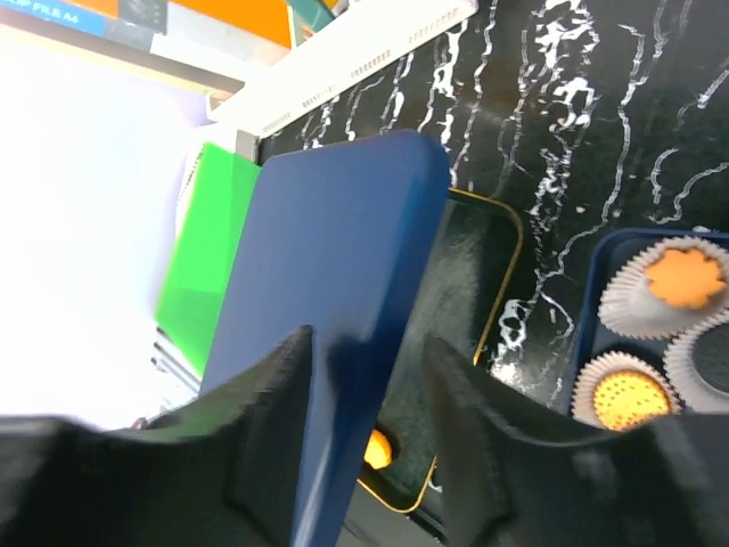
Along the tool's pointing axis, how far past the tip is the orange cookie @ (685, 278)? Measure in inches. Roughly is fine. 4 in
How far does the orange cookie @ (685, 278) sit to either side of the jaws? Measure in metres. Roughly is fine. right by 0.22 m
